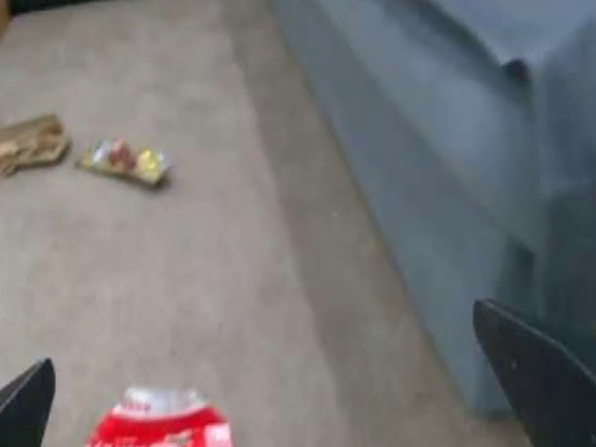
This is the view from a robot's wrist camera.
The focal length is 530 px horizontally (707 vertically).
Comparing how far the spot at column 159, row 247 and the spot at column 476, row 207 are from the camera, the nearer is the spot at column 476, row 207.
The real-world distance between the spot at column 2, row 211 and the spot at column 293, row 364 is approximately 55.7 centimeters.
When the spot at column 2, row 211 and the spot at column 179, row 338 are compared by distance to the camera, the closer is the spot at column 179, row 338.
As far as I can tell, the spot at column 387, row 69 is 61.0 centimeters from the camera.
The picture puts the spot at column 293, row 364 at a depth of 61.6 centimeters.
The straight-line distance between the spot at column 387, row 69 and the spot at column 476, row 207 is 18.5 centimeters.
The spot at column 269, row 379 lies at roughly 60.0 centimeters from the camera.
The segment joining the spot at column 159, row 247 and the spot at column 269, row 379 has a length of 26.3 centimeters.
